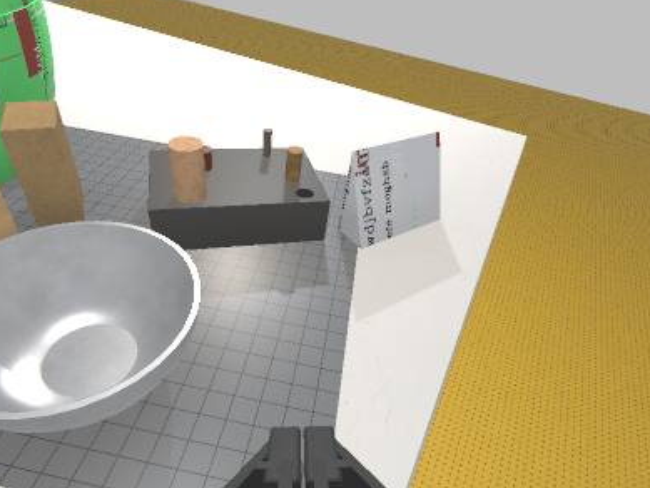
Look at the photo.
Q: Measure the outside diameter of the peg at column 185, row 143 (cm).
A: Approx. 2.4 cm
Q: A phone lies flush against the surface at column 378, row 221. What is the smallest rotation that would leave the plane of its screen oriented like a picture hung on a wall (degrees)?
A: Approx. 24°
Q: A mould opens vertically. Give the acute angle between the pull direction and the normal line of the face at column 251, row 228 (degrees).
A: Approx. 90°
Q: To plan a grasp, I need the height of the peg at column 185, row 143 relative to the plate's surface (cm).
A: Approx. 4.1 cm
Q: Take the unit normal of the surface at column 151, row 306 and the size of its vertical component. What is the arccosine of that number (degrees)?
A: Approx. 45°
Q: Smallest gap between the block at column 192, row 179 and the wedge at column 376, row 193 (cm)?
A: Approx. 1.7 cm
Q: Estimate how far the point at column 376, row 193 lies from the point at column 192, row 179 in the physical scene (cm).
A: Approx. 14.8 cm
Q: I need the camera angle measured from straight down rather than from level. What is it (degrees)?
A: Approx. 53°
